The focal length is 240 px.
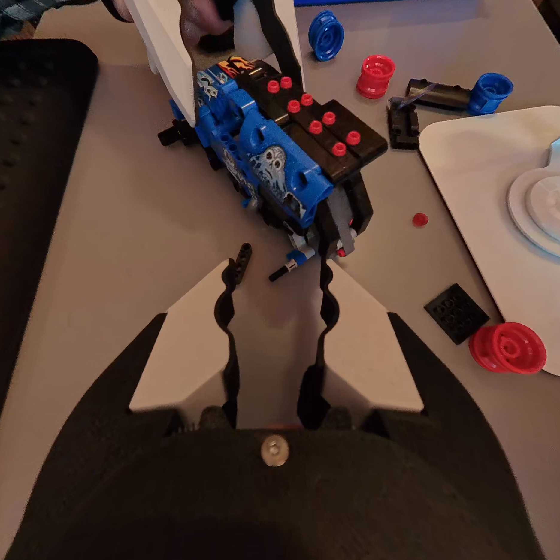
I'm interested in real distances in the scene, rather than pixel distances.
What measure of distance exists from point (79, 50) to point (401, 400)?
0.384m

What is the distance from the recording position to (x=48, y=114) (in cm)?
20.6

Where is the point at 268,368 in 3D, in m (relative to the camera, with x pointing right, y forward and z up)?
(-0.008, 0.160, -0.059)

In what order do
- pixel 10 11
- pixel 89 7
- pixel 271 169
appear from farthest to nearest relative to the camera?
1. pixel 89 7
2. pixel 10 11
3. pixel 271 169

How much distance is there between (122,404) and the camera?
60 mm

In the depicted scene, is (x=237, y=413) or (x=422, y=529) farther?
(x=237, y=413)

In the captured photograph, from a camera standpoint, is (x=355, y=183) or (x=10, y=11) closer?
(x=355, y=183)

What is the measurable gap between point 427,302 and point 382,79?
0.210 m

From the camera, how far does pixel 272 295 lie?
0.177 m

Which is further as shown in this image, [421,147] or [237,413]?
[421,147]

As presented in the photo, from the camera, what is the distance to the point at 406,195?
0.207 metres

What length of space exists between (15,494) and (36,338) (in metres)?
0.088

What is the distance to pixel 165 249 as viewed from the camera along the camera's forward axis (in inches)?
7.37

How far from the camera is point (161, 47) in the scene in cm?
12.6

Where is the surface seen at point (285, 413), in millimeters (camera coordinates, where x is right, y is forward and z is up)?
(3, 152, -84)

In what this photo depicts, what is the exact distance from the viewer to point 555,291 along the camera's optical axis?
177 millimetres

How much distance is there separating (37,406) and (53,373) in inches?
0.78

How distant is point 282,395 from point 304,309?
59 millimetres

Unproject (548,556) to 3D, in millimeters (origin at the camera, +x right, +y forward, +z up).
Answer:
(145, 130, -150)

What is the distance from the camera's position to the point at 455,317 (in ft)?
0.561

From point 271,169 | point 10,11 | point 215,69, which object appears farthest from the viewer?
point 10,11

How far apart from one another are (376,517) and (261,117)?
14.6 centimetres

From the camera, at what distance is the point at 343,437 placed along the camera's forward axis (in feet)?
0.167
